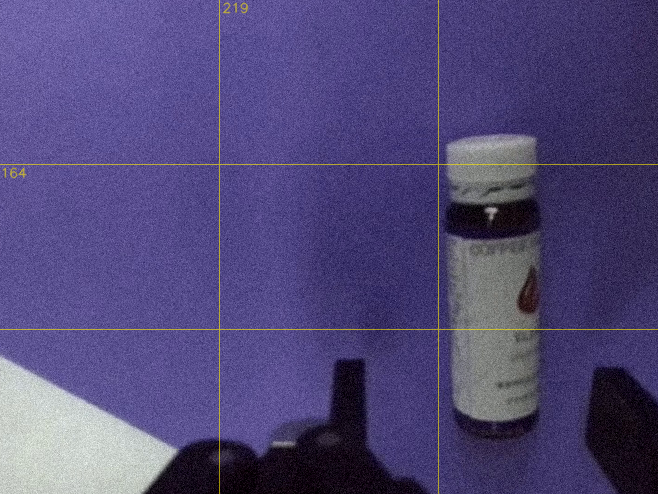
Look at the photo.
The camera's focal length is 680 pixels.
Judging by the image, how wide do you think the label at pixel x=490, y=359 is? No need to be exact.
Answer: about 2 cm
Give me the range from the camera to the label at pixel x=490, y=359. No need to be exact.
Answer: about 18 cm
